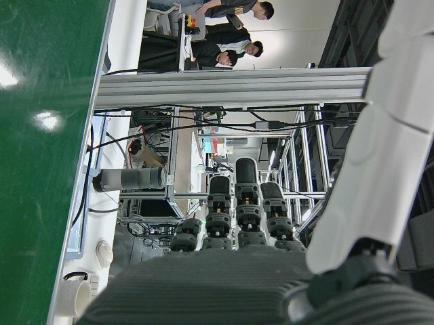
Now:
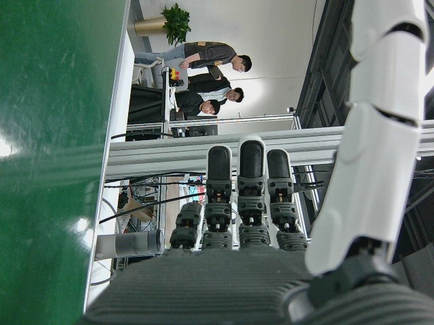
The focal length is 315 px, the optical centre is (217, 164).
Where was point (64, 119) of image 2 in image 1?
[54, 38]
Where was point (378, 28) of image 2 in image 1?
moved
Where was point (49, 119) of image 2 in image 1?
[40, 35]
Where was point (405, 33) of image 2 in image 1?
moved
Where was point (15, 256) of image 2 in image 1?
[11, 136]
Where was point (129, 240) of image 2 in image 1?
[133, 175]
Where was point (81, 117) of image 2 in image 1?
[71, 40]
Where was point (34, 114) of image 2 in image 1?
[26, 28]
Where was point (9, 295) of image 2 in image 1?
[7, 163]
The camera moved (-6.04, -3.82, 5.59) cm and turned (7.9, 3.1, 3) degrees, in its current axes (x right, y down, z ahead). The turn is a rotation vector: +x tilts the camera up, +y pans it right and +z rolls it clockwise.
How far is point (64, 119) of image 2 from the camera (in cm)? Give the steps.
In image 1: (54, 38)
Lens distortion: small
With the camera's turn undone = (54, 38) rotated by (-7.9, -3.1, -3) degrees = (34, 92)
Shift in x = 34 - 64 = -30 px
Pixels from centre = 34 - 217 = -183 px
Depth = (focal length * move right - pixels from centre * move ahead) / shift = (315 * (-6.04) - (-183) * 5.59) / (-30) = (-1902.6 - (-1022.97)) / (-30) = -879.63 / (-30) = 29.3 cm
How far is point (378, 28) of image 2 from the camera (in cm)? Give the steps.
In image 1: it moved, so can't triangulate
Depth by eye ≈ 8.2 cm
